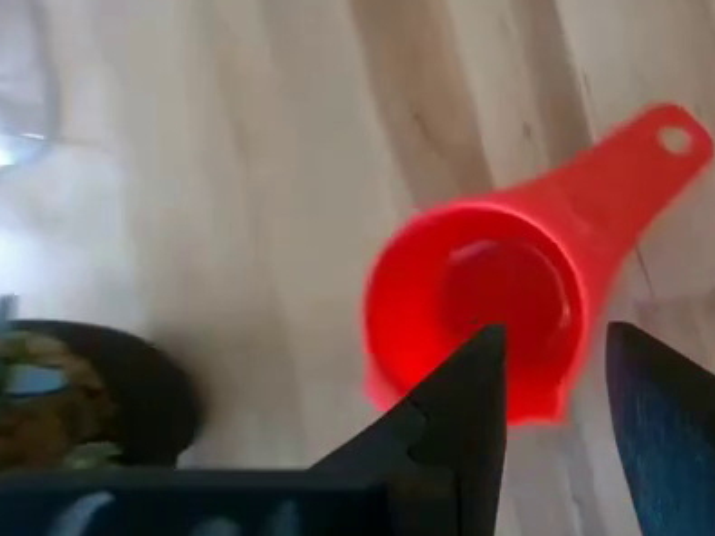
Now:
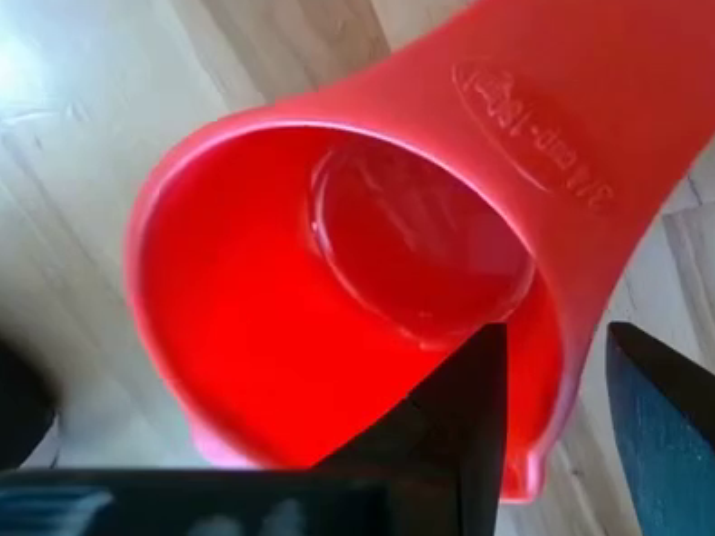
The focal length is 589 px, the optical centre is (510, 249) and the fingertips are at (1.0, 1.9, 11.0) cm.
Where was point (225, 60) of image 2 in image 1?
[402, 191]
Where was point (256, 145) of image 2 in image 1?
[454, 220]
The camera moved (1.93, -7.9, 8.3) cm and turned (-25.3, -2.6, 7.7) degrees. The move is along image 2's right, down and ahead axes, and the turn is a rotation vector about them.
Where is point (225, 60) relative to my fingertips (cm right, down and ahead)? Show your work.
Match in image 1: (402, 191)
Lens distortion: small
Corrected for the turn = (402, 191) rotated by (25.3, 2.6, -7.7) degrees = (388, -84)
Parallax in x = 388 - 225 = 163 px
Pixels from centre = 388 - 510 = -122 px
Depth = (focal length * move right - pixels from centre * move ahead) / parallax = (589 * 1.93 - (-122) * 8.3) / 163 = (1136.77 - (-1012.6)) / 163 = 2149.37 / 163 = 13.2 cm
Right of the camera = (x - centre x) * depth / focal length = (225 - 510) * 13.2 / 589 = -6.4 cm
Down from the camera = (y - centre y) * depth / focal length = (60 - 249) * 13.2 / 589 = -4.2 cm
Offset = (right, down, depth) - fingertips = (-6.4, -4.2, 13.2) - (1.0, 1.9, 11.0) = (-7.4, -6.1, 2.2) cm
Between the fingers? no
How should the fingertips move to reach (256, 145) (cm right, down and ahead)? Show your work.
Match in image 1: (454, 220)
Lens distortion: small
Corrected for the turn = (454, 220) rotated by (25.3, 2.6, -7.7) degrees = (453, -57)
Parallax in y = -57 - 145 = -202 px
Pixels from centre = -57 - 249 = -306 px
Depth = (focal length * move down - pixels from centre * move ahead) / parallax = (589 * (-7.9) - (-306) * 8.3) / (-202) = (-4653.1 - (-2539.8)) / (-202) = -2113.3 / (-202) = 10.5 cm
Right of the camera = (x - centre x) * depth / focal length = (256 - 510) * 10.5 / 589 = -4.5 cm
Down from the camera = (y - centre y) * depth / focal length = (145 - 249) * 10.5 / 589 = -1.9 cm
Offset = (right, down, depth) - fingertips = (-4.5, -1.9, 10.5) - (1.0, 1.9, 11.0) = (-5.5, -3.8, -0.5) cm
Between the fingers? no
